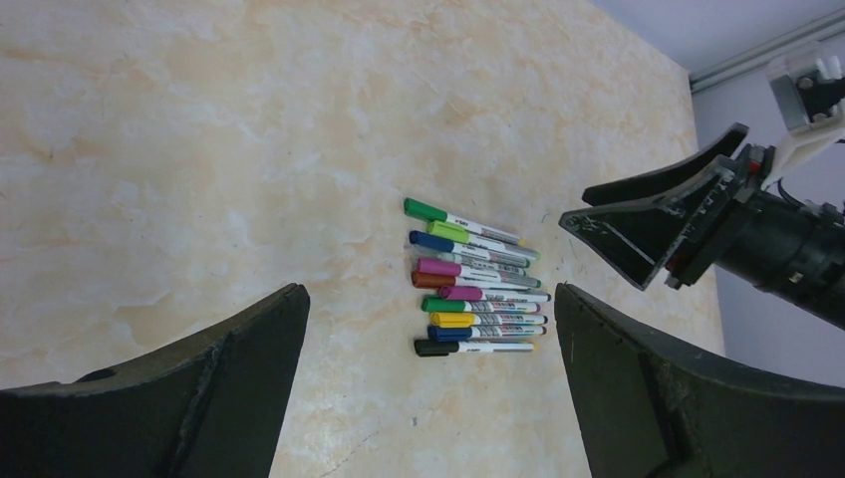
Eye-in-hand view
Question: For the lime-green cap near 441,229, what's the left/right correction for the gripper?
Answer: 10 millimeters right

Question: For alignment with the green cap near 418,209, what lateral step should the arm take?
Answer: 11 millimeters left

Question: What advance is still needed to bring the fingertips level with the green cap near 418,209?
Answer: ~176 millimeters

Question: Project the fingertip-to-lime-green cap near 441,229 vector onto the approach axis: how long is it?
Answer: ~170 millimeters

